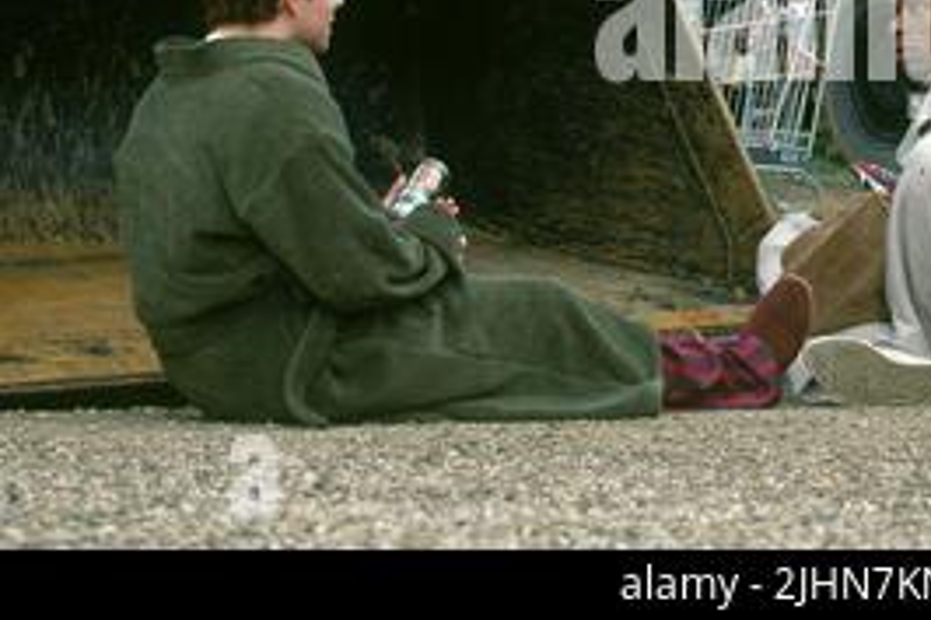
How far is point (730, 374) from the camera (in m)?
7.230
